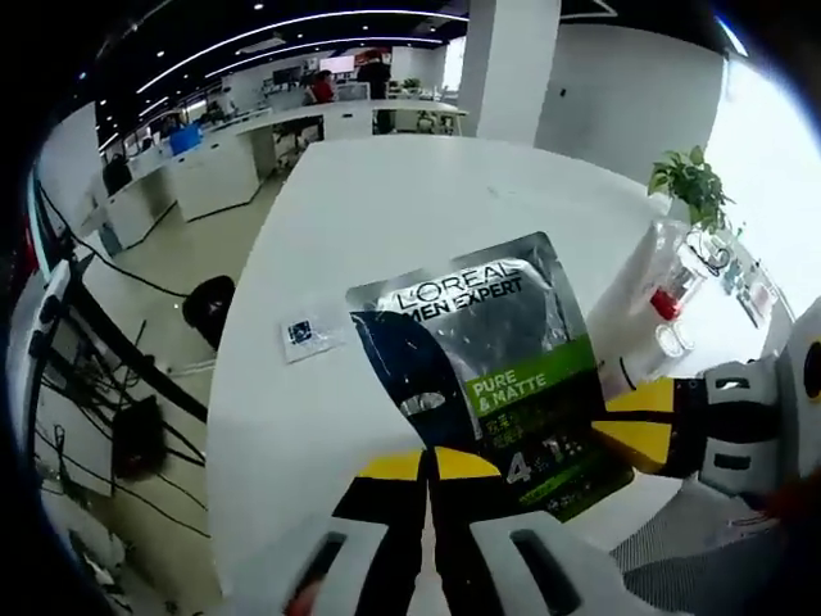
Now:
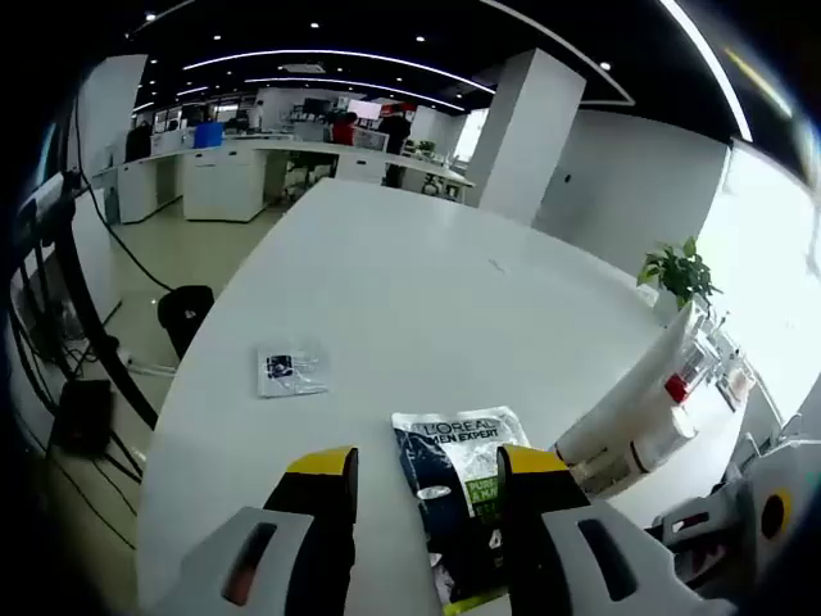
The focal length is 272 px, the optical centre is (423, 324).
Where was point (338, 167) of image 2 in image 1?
[324, 126]
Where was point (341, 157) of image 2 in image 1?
[326, 115]
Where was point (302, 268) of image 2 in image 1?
[306, 239]
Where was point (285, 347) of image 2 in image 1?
[302, 314]
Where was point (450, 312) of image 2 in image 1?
[451, 248]
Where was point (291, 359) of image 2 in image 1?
[309, 324]
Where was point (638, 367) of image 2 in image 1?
[615, 289]
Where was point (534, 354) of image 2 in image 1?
hidden
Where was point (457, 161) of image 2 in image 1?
[446, 91]
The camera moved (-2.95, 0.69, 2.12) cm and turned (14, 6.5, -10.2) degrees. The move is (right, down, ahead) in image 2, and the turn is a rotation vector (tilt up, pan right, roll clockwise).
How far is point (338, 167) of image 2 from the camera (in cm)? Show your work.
Match in image 1: (324, 126)
Lens distortion: too large to triangulate
Estimated depth ≈ 185.6 cm
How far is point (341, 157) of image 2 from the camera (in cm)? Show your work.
Match in image 1: (326, 115)
Lens distortion: too large to triangulate
Estimated depth ≈ 181.9 cm
